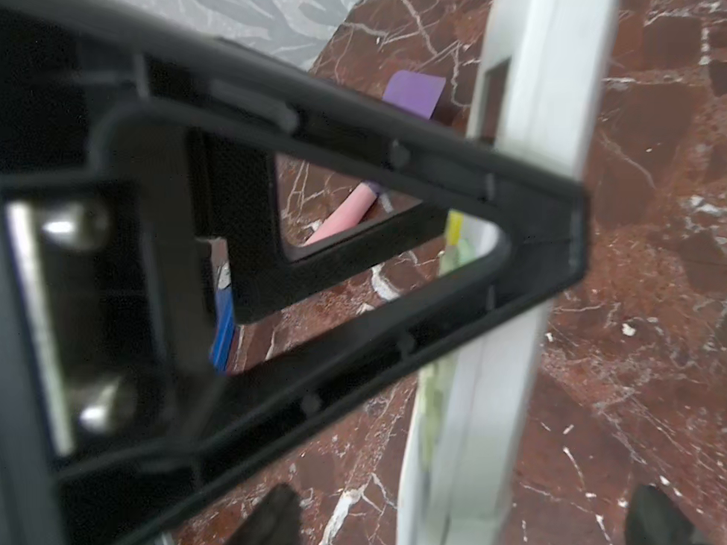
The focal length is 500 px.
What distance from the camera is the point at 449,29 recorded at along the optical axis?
44.2 centimetres

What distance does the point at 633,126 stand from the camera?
27.3 centimetres

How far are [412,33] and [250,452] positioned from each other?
0.481 metres

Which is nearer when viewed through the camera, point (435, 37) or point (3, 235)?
point (3, 235)

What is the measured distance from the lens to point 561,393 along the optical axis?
0.248 meters

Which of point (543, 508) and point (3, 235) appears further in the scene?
point (543, 508)

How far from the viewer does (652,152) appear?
0.850 feet

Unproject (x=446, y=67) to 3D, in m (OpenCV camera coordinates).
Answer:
(0.074, -0.169, 0.424)

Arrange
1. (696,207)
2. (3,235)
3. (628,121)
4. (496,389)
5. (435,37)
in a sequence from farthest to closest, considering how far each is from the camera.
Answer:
(435,37) > (628,121) > (696,207) > (496,389) > (3,235)

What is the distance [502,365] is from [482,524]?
0.096 feet

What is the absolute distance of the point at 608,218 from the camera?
0.865ft

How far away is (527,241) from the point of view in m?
0.074

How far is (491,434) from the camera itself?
0.089 metres

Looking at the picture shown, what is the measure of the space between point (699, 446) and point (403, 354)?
0.625 ft

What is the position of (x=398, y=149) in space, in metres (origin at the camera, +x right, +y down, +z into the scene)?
(0.005, -0.016, 0.068)

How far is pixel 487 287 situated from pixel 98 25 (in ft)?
0.186

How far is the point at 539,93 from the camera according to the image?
0.240 ft

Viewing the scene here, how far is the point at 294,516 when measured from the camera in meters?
0.098

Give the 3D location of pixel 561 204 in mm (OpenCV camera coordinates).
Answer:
(30, -9, 71)

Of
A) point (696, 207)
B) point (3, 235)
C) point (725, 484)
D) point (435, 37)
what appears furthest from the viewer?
point (435, 37)

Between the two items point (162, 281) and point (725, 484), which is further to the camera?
point (725, 484)

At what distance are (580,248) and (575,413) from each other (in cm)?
19.3

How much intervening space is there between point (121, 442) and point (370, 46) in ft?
1.713
